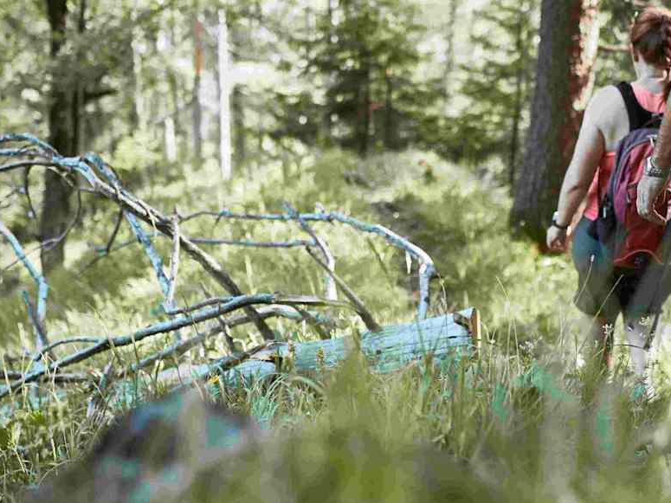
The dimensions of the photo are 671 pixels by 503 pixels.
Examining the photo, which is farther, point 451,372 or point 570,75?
point 570,75

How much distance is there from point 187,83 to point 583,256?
39332 millimetres

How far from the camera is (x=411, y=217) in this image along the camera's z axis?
10610 millimetres

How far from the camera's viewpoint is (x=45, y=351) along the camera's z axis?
3.03m

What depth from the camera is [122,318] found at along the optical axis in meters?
5.96

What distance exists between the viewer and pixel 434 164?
609 inches

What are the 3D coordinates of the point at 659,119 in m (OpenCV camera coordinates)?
(1.65, -0.67, 3.66)

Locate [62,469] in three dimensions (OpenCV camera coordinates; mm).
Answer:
(-818, 657, 2334)

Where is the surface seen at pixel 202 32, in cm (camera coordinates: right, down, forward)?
(-448, -745, 2532)

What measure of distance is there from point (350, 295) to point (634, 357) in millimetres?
1507

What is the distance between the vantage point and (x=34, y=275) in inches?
156

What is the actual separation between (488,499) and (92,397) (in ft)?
6.60

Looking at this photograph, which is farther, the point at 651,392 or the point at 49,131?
the point at 49,131

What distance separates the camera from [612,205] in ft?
12.2

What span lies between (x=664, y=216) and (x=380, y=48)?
13.7 metres

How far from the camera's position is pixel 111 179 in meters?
4.02

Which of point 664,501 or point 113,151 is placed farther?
point 113,151

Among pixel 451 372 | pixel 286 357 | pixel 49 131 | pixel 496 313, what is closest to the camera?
pixel 451 372

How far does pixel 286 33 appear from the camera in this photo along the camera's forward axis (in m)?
18.9

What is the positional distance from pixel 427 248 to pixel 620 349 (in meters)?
6.47

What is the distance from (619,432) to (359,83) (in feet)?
53.4

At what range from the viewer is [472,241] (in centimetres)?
892

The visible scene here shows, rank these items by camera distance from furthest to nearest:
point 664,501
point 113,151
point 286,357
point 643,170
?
point 113,151, point 643,170, point 286,357, point 664,501
